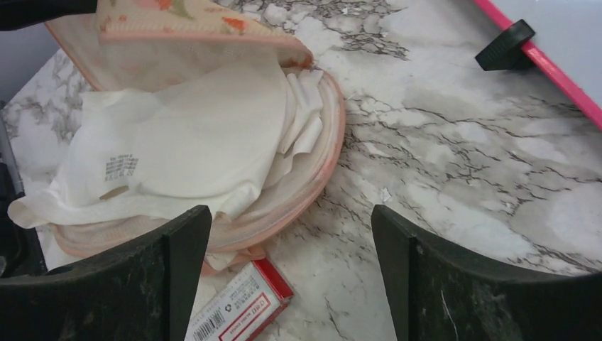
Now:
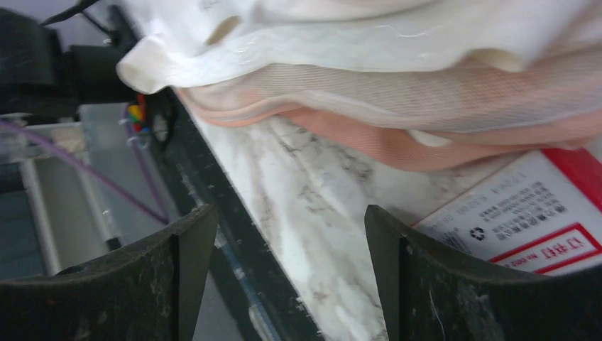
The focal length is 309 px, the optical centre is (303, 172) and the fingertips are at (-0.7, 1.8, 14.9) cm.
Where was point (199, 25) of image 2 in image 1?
[98, 187]
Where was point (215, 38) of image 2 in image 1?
[106, 196]
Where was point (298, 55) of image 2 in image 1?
[155, 211]
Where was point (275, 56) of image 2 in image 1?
[142, 211]
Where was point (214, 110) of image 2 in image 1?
[82, 243]
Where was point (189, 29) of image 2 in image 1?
[88, 188]
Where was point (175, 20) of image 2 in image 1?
[79, 182]
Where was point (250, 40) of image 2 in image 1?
[130, 200]
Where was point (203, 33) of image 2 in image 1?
[100, 191]
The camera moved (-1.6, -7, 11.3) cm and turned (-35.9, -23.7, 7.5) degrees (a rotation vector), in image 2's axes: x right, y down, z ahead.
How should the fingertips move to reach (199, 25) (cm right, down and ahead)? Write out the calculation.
Match in image 1: (98, 187)
Lens distortion: small, but the shift is too small to rely on once the turn is undone
Depth by eye ≈ 15.4 cm
Right of the camera = (x − centre x) × depth ÷ focal length = (199 − 303) × 15.4 ÷ 309 = -5.2 cm
Down from the camera = (y − centre y) × depth ÷ focal length = (25 − 172) × 15.4 ÷ 309 = -7.3 cm
Offset = (right, down, depth) − fingertips = (-5.2, -7.3, 15.4) − (-0.7, 1.8, 14.9) = (-4.5, -9.1, 0.5) cm
Between the fingers? no
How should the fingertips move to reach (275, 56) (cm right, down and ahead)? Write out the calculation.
Match in image 1: (142, 211)
Lens distortion: small
Corrected for the turn = (142, 211) rotated by (35.9, 23.7, -7.5) degrees = (270, 22)
Shift in y = 22 − 56 = -34 px
Pixels from centre = 22 − 172 = -150 px
Depth = (focal length × move down − pixels from centre × move ahead) ÷ shift = (309 × (-7) − (-150) × 11.3) ÷ (-34) = (-2163 − (-1695)) ÷ (-34) = -468 ÷ (-34) = 13.8 cm
Right of the camera = (x − centre x) × depth ÷ focal length = (275 − 303) × 13.8 ÷ 309 = -1.3 cm
Down from the camera = (y − centre y) × depth ÷ focal length = (56 − 172) × 13.8 ÷ 309 = -5.2 cm
Offset = (right, down, depth) − fingertips = (-1.3, -5.2, 13.8) − (-0.7, 1.8, 14.9) = (-0.6, -7.0, -1.1) cm
Between the fingers? no
